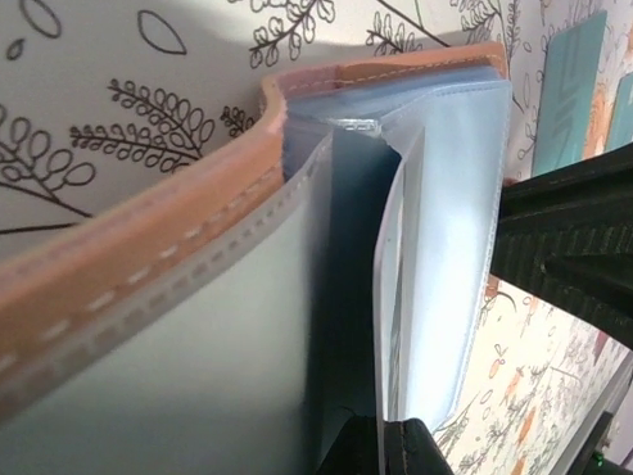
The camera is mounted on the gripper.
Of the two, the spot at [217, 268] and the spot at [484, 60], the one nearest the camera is the spot at [217, 268].
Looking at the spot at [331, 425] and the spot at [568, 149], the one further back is the spot at [568, 149].
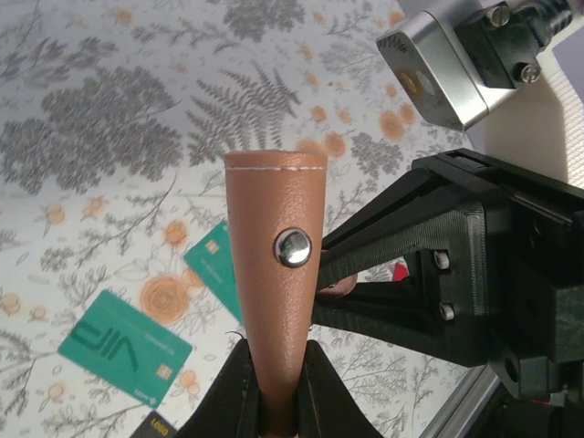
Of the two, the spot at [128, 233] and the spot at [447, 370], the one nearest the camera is the spot at [128, 233].
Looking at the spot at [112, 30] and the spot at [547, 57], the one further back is the spot at [112, 30].
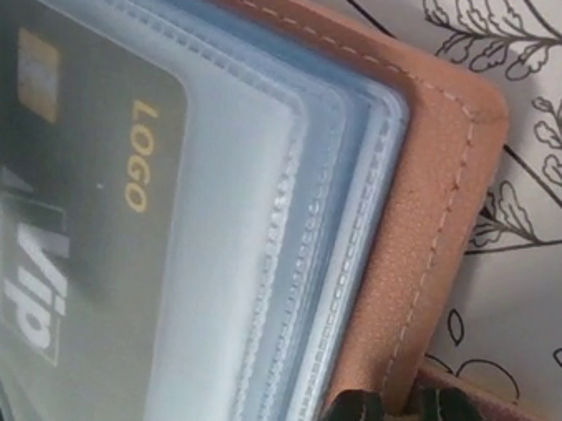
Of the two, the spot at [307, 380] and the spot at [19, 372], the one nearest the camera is the spot at [307, 380].
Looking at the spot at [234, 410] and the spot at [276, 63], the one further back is the spot at [234, 410].
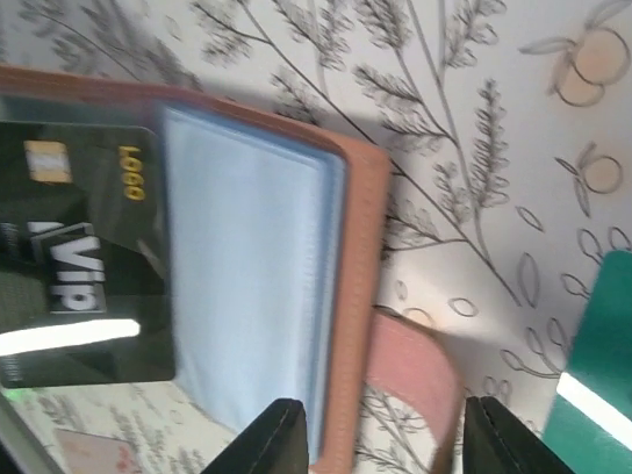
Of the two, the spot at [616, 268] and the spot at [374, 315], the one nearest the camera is the spot at [616, 268].
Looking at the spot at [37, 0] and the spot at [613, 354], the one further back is the spot at [37, 0].
